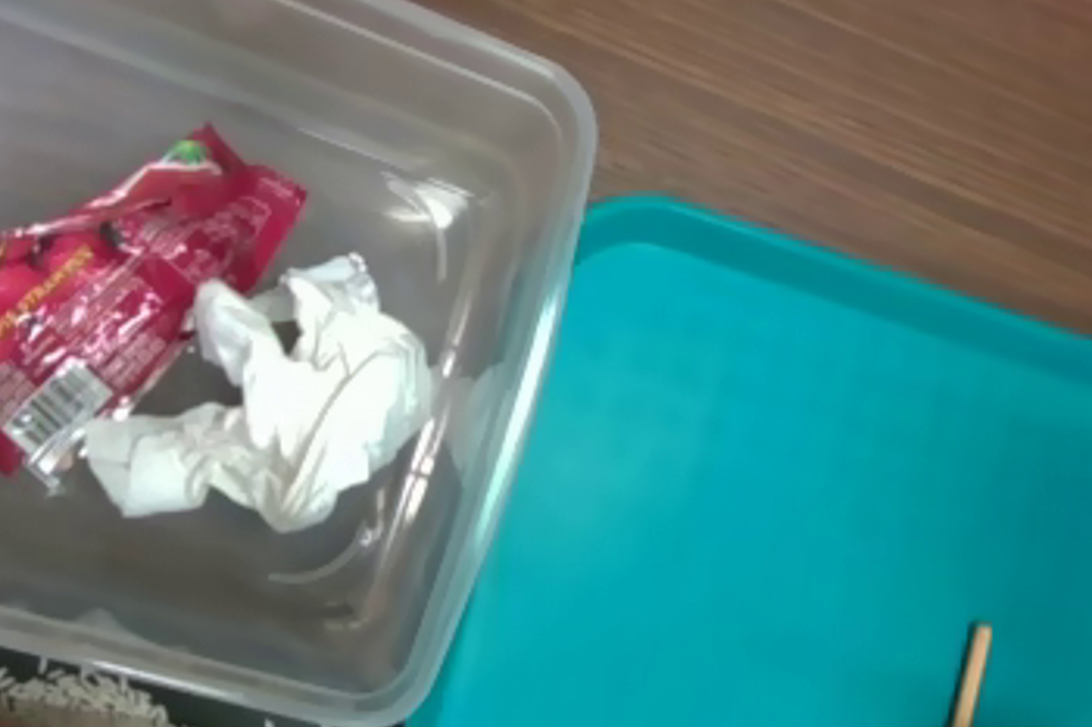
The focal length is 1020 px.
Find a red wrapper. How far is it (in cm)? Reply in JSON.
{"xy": [39, 335], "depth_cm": 32.3}
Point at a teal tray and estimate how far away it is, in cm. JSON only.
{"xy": [850, 466], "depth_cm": 39.8}
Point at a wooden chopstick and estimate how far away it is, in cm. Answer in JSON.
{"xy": [981, 631], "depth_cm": 41.1}
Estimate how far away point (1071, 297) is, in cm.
41.3
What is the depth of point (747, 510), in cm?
39.3
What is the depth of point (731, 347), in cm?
38.7
